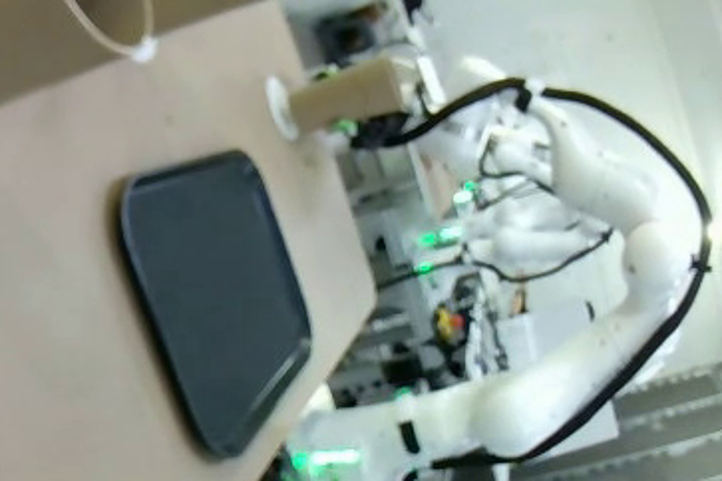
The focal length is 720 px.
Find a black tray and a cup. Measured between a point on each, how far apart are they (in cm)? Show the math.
Black tray: pixel (205, 253), depth: about 70.2 cm
Cup: pixel (50, 6), depth: about 28.4 cm
Difference in the image plane: about 7.5 cm
Depth difference = 70.2 - 28.4 = 41.8 cm
Total distance = sqrt(difference in the image plane^2 + depth difference^2) = sqrt(7.5^2 + 41.8^2) = 42.5 cm
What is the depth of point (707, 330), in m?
4.94
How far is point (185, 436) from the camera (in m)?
0.60
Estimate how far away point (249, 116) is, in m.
0.91
